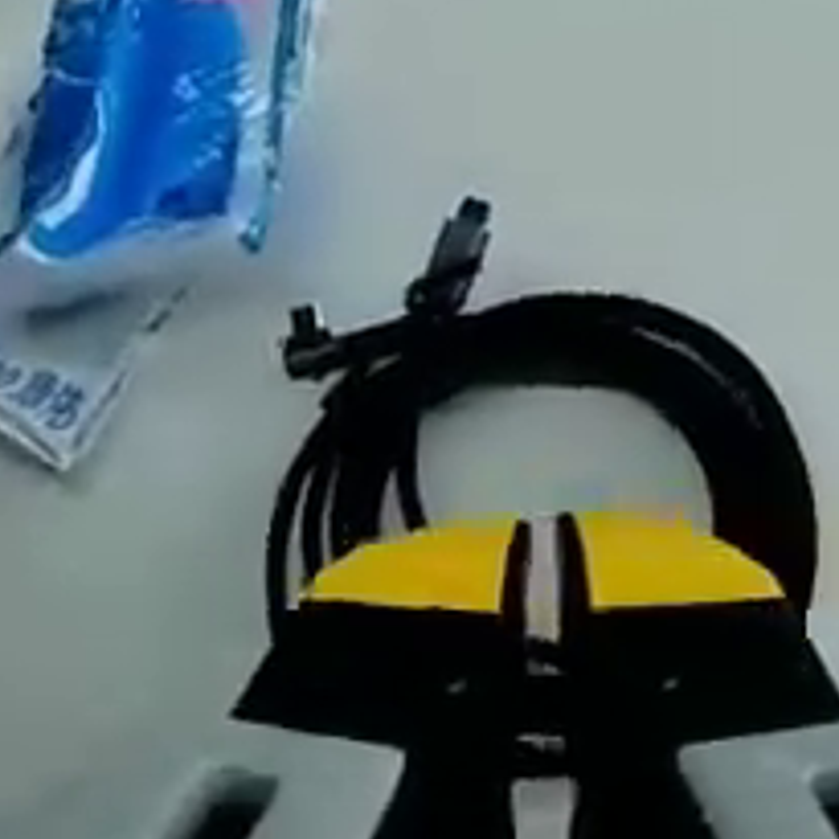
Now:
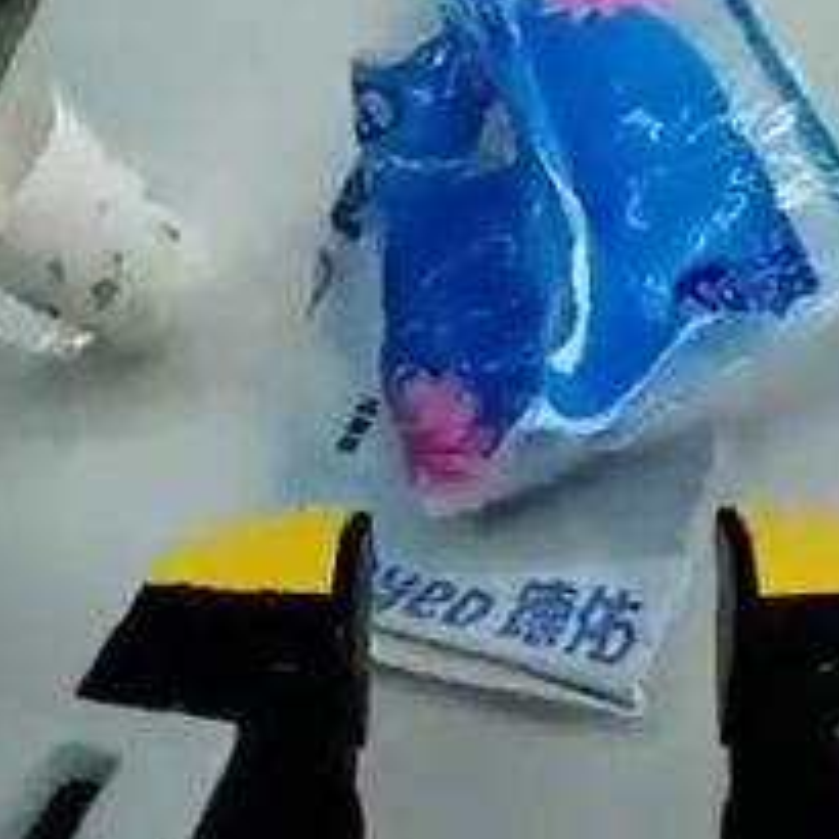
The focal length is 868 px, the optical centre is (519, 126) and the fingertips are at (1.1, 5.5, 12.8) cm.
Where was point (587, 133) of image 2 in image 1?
[160, 81]
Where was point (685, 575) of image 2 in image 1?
[107, 384]
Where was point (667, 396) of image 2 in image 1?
[105, 263]
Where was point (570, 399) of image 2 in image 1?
[49, 245]
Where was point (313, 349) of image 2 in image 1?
out of view
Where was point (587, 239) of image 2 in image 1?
[103, 152]
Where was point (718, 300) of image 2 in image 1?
[169, 213]
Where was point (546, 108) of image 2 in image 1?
[126, 61]
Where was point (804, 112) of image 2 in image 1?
[275, 103]
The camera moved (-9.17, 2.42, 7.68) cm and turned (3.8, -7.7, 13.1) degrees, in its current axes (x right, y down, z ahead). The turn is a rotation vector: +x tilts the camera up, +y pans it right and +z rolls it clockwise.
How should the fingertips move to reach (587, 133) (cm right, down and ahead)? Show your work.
Match in image 1: (160, 81)
Lens distortion: too large to triangulate
Estimated depth ~ 18.2 cm
Right of the camera = (x - centre x) * depth / focal length = (587 - 519) * 18.2 / 868 = 1.4 cm
Down from the camera = (y - centre y) * depth / focal length = (133 - 126) * 18.2 / 868 = 0.1 cm
From the fingertips = (right, down, depth) - fingertips = (1.4, 0.1, 18.2) - (1.1, 5.5, 12.8) = (0.3, -5.4, 5.4) cm
If I closed now, would that point be between the fingertips? no
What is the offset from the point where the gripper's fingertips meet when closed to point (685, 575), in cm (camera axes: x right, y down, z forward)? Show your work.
Match in image 1: (107, 384)
Lens distortion: too large to triangulate
Estimated depth ~ 14.1 cm
Right of the camera ~ 3.0 cm
Down from the camera ~ 8.2 cm
From the fingertips = (right, down, depth) - fingertips = (3.0, 8.2, 14.1) - (1.1, 5.5, 12.8) = (1.9, 2.7, 1.3) cm
If I closed now, would that point be between the fingertips? no
